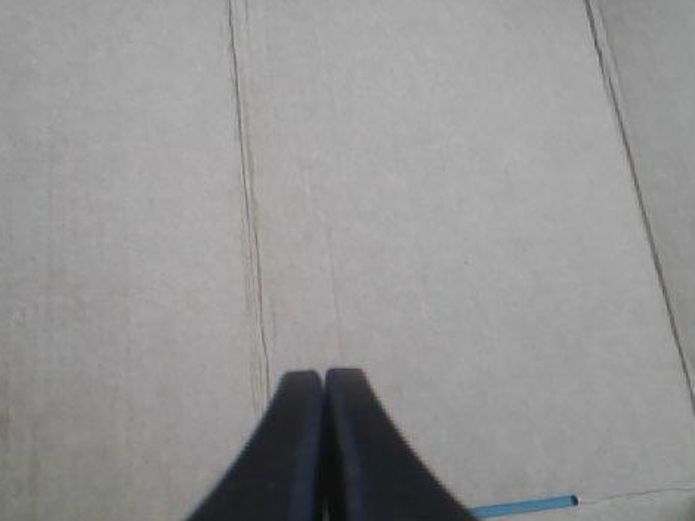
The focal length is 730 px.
### Range to the surface at 53,474?
25.1cm

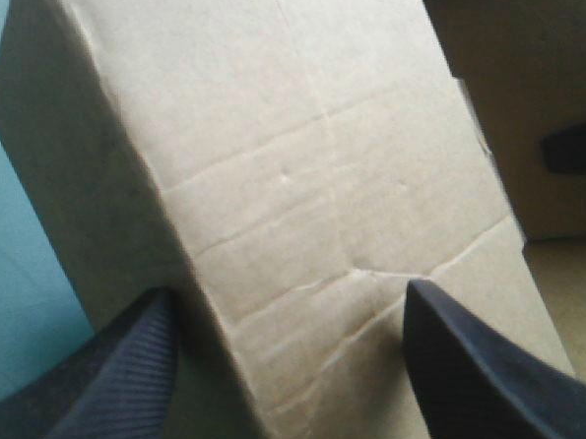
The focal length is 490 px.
### Range to the surface at 184,150?
10.7cm

